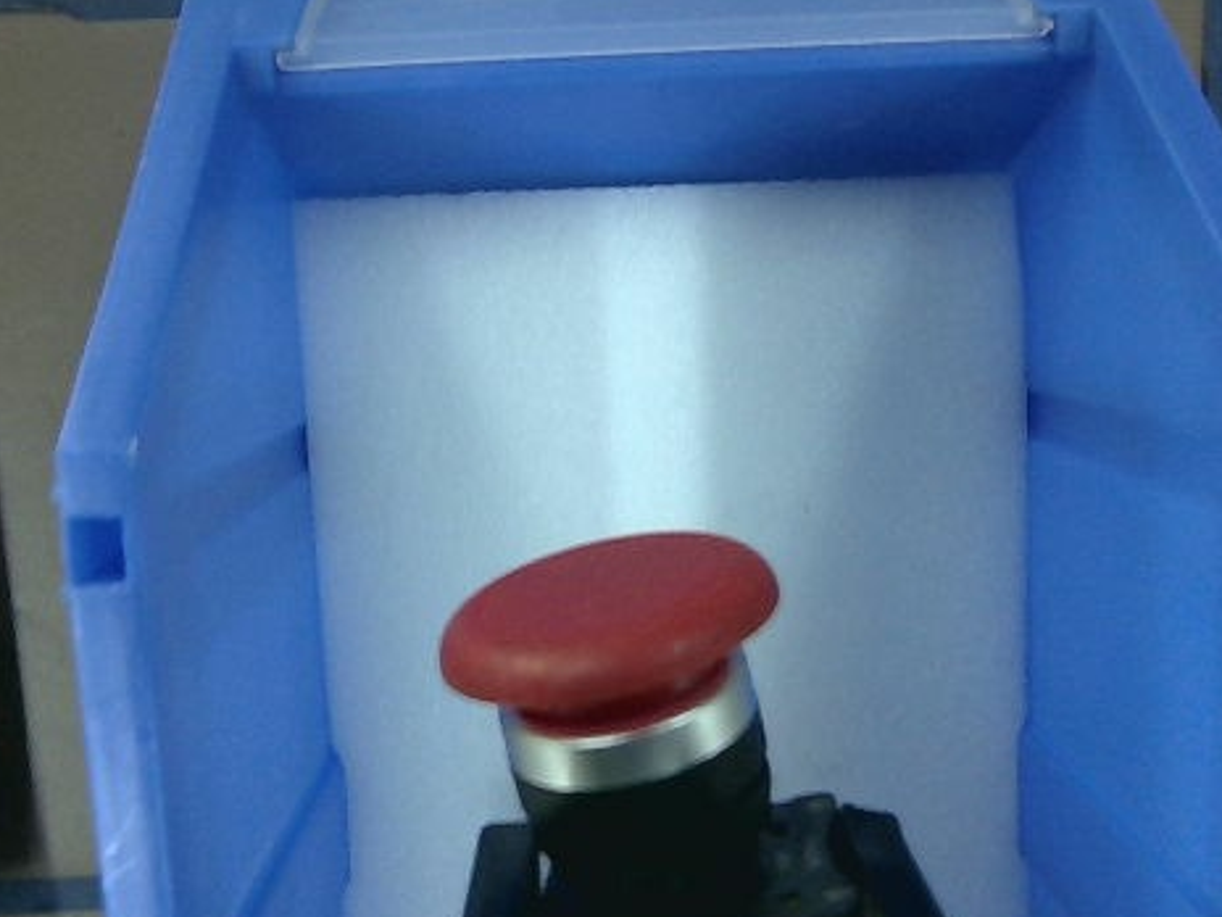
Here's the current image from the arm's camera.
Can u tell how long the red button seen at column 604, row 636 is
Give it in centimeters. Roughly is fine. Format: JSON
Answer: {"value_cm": 4}
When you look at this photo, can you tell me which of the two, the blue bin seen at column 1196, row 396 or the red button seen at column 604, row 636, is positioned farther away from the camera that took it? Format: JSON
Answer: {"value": "blue bin"}
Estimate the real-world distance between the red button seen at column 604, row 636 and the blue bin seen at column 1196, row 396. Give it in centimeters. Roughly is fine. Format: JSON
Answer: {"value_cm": 14}
